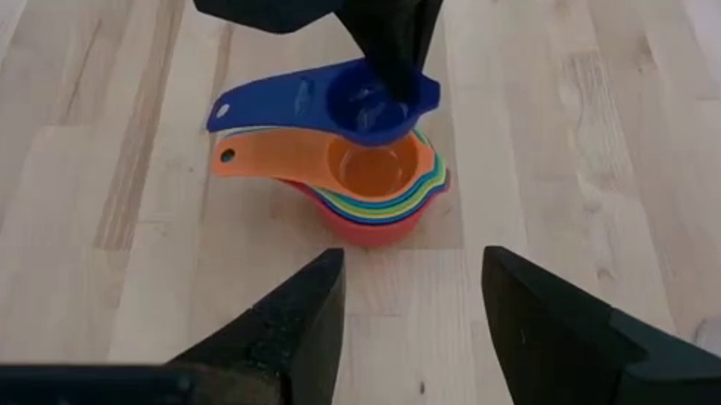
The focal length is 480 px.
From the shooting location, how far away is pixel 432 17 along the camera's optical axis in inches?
9.24

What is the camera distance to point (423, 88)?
240mm

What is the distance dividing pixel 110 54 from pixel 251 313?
408 millimetres

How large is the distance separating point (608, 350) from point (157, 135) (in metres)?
0.370

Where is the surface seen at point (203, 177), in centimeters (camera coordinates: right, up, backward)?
(-11.6, 1.9, -35.8)

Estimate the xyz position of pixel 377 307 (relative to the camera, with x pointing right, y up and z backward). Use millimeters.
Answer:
(11, -70, -323)

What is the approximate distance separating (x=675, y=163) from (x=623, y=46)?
0.395 feet

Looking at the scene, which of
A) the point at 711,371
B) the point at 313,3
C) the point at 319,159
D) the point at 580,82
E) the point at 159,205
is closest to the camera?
the point at 711,371

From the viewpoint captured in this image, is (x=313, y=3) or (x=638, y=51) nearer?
(x=313, y=3)

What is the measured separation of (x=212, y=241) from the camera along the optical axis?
33.8cm

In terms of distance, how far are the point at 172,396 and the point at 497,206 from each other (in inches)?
13.36

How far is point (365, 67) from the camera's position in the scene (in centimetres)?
24.6

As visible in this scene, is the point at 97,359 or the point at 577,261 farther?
the point at 577,261

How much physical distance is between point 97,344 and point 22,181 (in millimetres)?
141

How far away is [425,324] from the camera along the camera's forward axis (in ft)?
1.047

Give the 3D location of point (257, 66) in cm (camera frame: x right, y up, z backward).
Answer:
(-8.7, 11.5, -40.0)

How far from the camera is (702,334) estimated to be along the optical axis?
31.4 cm

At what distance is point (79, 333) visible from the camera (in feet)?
1.022

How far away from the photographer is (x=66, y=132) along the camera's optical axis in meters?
0.370

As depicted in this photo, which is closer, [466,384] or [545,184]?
[466,384]

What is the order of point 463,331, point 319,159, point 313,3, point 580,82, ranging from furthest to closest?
point 580,82
point 463,331
point 319,159
point 313,3

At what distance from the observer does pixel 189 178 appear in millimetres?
357

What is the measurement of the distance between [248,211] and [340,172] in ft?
0.293
